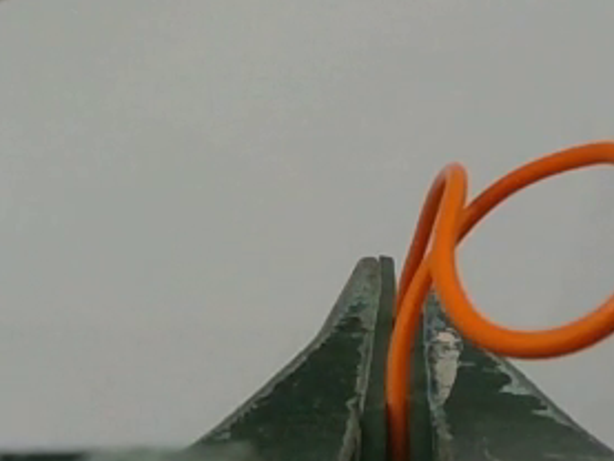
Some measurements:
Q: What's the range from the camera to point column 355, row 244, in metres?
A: 0.752
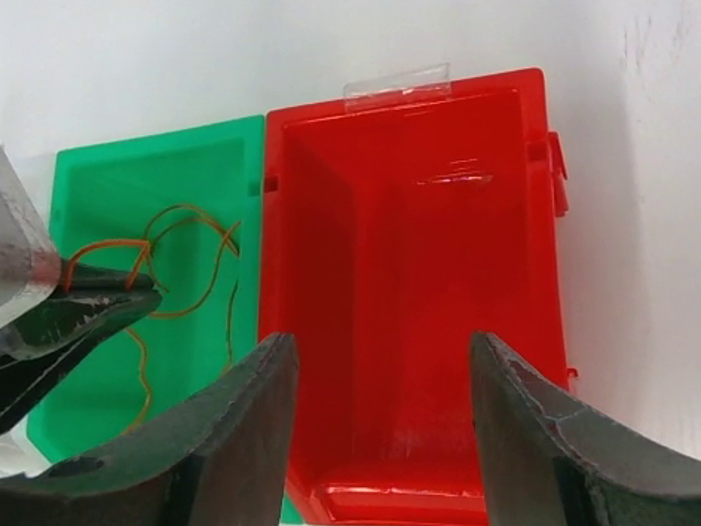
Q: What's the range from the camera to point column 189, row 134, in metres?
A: 0.302
